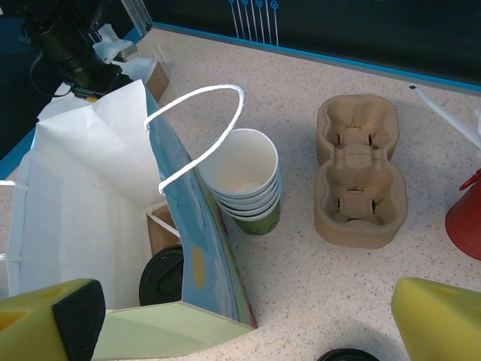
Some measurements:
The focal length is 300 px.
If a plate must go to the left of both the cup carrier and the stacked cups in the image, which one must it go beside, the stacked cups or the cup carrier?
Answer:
the stacked cups
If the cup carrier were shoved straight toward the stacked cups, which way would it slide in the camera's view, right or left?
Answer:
left
